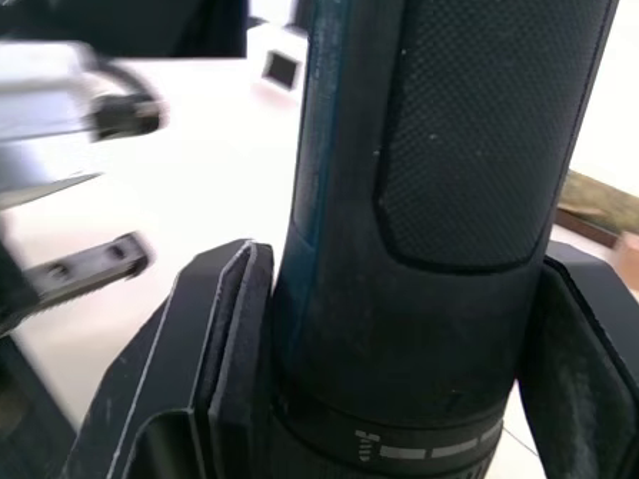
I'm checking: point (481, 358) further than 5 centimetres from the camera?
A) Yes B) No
A
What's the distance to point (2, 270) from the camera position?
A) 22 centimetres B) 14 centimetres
B
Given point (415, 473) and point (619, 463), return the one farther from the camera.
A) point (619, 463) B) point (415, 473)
B
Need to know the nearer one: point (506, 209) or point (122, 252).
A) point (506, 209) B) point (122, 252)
A
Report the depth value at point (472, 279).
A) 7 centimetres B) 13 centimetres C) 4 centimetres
A
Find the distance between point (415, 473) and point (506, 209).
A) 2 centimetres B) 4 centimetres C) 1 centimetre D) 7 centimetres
B
